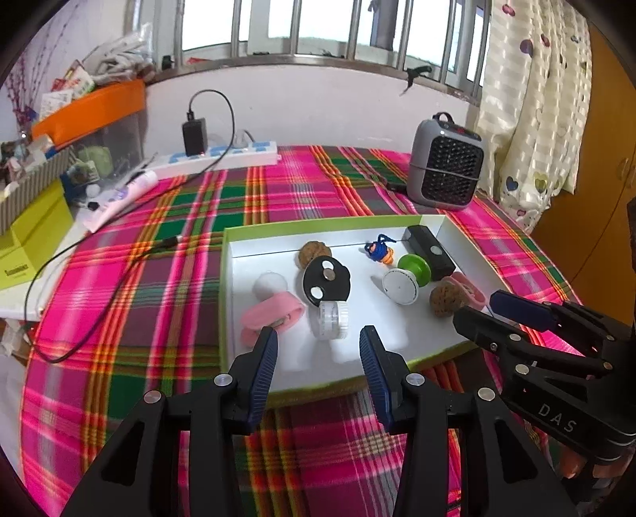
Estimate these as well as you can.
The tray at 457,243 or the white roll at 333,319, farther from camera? the tray
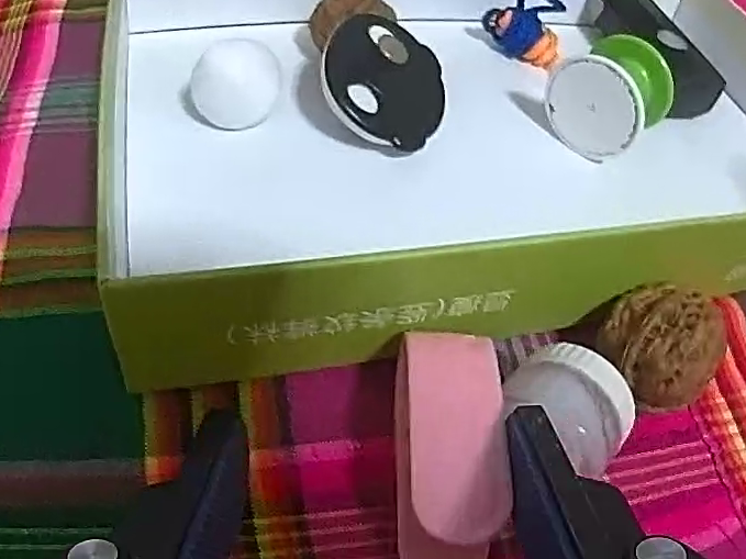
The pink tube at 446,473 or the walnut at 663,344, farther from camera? the walnut
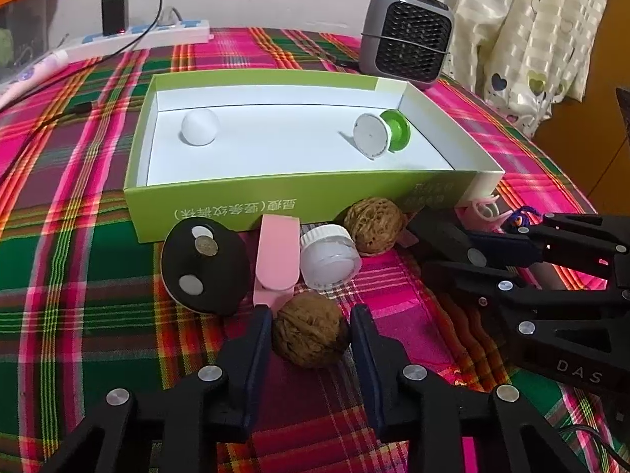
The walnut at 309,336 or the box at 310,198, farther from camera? the box
